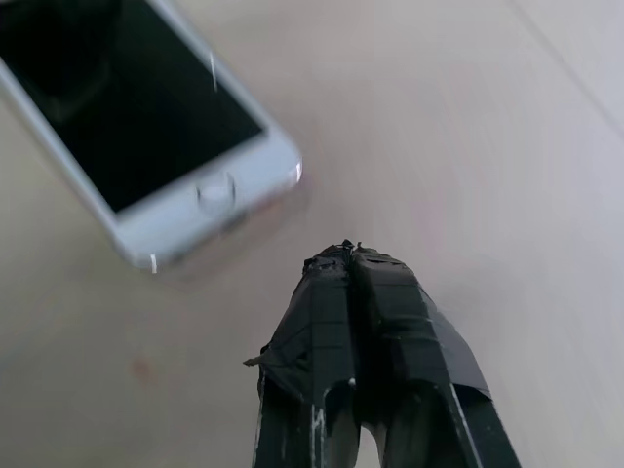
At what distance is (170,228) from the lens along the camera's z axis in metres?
0.102

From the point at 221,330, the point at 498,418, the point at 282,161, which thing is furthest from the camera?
the point at 282,161

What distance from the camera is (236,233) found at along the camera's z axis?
111 millimetres

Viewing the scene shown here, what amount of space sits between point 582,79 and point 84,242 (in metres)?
0.206

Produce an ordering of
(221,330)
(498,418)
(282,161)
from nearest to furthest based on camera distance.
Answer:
(498,418) < (221,330) < (282,161)

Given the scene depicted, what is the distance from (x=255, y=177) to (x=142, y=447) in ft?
0.240

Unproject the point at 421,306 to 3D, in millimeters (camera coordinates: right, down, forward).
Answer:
(19, 13, 66)

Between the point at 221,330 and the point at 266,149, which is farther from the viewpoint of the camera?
the point at 266,149

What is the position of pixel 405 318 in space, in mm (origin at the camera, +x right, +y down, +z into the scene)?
(16, 14, 63)

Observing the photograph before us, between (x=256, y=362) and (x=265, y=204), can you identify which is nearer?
(x=256, y=362)

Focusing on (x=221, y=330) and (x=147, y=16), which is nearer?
(x=221, y=330)

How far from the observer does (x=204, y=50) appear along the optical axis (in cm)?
12.7

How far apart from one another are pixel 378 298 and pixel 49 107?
0.109 m

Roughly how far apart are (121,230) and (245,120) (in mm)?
50

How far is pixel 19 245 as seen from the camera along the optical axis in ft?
0.317

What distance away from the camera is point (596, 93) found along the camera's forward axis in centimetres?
16.8

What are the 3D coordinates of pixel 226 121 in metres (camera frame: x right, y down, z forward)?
(-0.026, -0.035, 0.120)

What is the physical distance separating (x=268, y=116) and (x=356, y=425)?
0.095 m

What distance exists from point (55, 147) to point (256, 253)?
0.063 metres

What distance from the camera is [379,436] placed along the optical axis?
65 mm

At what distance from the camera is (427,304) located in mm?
68

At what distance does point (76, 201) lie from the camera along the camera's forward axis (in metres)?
0.104

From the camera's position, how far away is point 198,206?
0.349 ft
